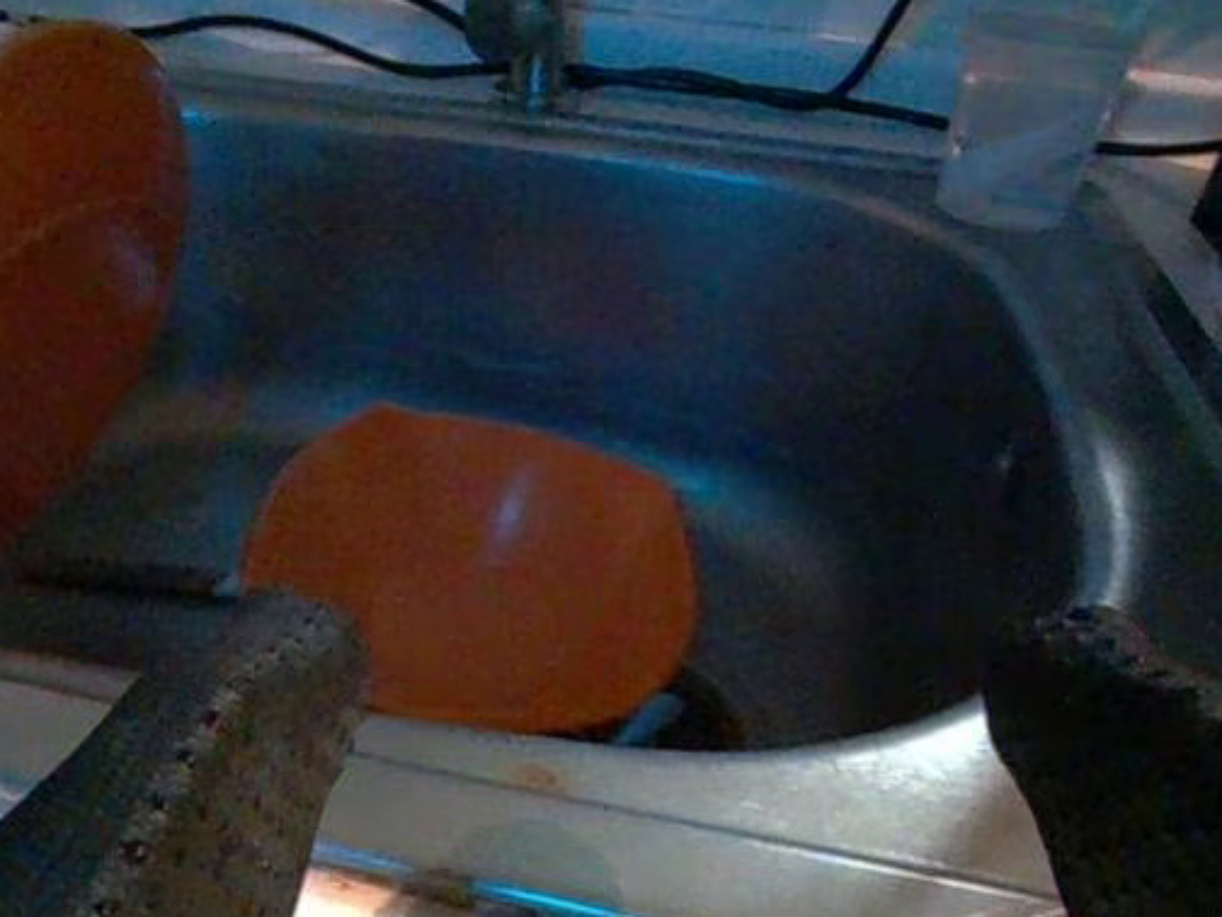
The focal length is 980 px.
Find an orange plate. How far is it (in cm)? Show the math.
Location: (510, 564)
Edges: (251, 535), (694, 609)
Size in the image = sqrt((694 - 251)^2 + (609 - 535)^2) = 449 px
Real size ≈ 18.9 cm
Distance = focal length * real size / size in the image = 980 * 18.9 / 449 = 41.3 cm
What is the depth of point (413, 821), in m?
0.143
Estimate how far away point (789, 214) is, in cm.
44.1
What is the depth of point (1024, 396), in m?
0.316
